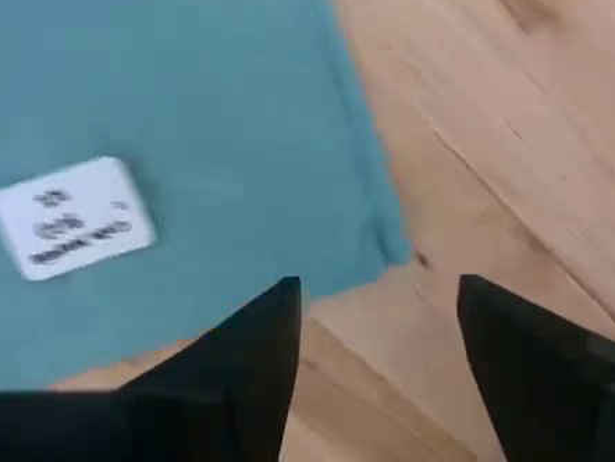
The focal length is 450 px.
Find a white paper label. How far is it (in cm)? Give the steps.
Position in the image: (71, 219)
Edges: (3, 240), (138, 197)
Span in the image = sqrt((138 - 3)**2 + (240 - 197)**2) = 142 px
Actual span ~ 5.2 cm
Depth = focal length * actual span / span in the image = 450 * 5.2 / 142 = 16.5 cm
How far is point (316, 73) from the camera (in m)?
0.17
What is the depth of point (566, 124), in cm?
18.2
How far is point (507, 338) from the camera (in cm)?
8.1
